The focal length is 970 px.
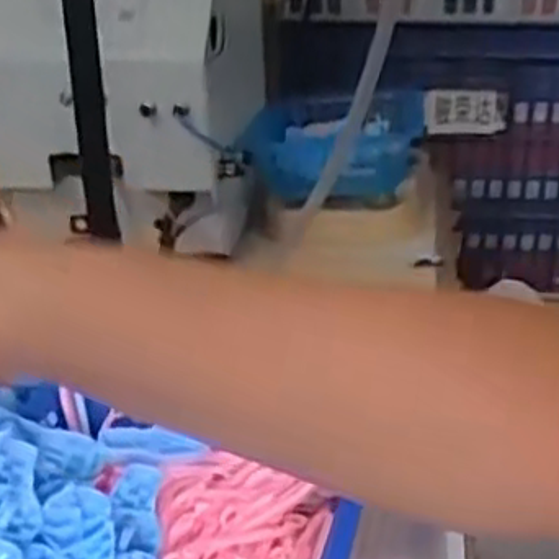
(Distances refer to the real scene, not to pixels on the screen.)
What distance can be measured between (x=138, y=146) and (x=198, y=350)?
628mm

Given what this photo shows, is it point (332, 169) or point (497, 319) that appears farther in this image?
point (332, 169)

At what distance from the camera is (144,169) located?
89.3cm

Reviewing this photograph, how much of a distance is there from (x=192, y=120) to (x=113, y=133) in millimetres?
75

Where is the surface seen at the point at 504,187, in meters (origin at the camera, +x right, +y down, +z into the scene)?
(0.341, -0.140, 1.465)

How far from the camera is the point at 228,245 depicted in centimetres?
96.1

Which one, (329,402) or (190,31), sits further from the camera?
(190,31)

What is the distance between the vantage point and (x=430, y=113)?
1430mm

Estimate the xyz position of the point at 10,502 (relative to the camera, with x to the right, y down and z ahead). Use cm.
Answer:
(-13.1, 10.9, 46.9)

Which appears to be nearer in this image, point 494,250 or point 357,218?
point 357,218

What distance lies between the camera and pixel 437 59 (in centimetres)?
137.2

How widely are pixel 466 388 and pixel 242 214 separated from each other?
2.157ft

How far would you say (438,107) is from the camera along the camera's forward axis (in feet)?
4.624

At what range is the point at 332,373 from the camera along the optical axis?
284mm

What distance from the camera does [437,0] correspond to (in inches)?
54.77

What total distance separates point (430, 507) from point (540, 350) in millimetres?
62

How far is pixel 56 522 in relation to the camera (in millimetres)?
475

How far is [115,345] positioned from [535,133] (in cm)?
124.9

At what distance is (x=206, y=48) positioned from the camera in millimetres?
877

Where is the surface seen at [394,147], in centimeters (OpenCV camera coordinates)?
(12.0, -13.6, 101.2)

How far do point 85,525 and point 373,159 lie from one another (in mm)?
609

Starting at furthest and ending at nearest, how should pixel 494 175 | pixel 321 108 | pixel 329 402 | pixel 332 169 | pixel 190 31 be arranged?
pixel 494 175 > pixel 321 108 > pixel 332 169 > pixel 190 31 > pixel 329 402

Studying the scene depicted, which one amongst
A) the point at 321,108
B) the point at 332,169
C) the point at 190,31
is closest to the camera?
the point at 190,31
